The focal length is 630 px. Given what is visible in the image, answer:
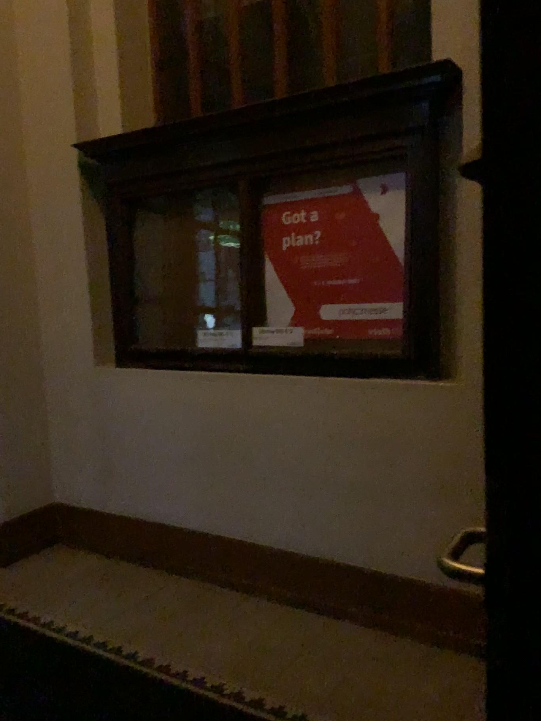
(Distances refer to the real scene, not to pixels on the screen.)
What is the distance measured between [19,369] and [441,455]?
215cm

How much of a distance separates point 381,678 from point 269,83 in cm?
266

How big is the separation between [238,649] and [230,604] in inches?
13.2

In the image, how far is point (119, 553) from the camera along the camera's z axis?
3.17m

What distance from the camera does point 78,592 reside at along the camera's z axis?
2.81 m

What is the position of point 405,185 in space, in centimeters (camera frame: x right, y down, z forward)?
(50, -65, 232)

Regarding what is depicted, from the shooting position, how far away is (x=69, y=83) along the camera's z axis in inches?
120

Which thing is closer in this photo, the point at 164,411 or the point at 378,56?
the point at 378,56

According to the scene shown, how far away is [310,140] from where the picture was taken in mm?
2461

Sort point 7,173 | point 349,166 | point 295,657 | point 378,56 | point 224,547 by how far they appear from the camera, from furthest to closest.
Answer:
point 7,173 → point 224,547 → point 378,56 → point 349,166 → point 295,657

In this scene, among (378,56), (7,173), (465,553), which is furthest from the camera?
(7,173)

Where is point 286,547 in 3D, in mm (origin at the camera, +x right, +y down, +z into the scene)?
(69, 797, 2694)

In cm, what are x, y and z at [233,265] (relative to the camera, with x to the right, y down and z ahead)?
(-17, -43, 282)

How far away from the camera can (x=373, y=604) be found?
2.47 m

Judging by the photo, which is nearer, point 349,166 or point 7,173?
point 349,166

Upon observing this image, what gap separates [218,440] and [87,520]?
3.26ft

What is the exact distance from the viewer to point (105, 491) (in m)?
3.27

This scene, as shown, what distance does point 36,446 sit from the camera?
3.36 meters

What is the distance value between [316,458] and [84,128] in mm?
1958

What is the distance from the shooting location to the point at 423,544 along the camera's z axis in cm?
236

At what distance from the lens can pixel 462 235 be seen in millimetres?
2329

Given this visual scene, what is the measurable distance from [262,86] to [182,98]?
0.42 metres
